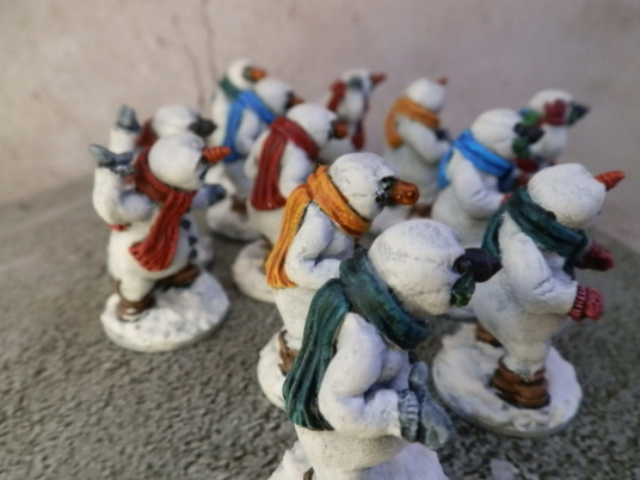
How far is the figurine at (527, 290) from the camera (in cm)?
9.1
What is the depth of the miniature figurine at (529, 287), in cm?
9.1
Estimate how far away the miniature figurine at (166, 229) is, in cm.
11.0
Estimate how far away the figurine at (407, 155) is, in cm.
16.6
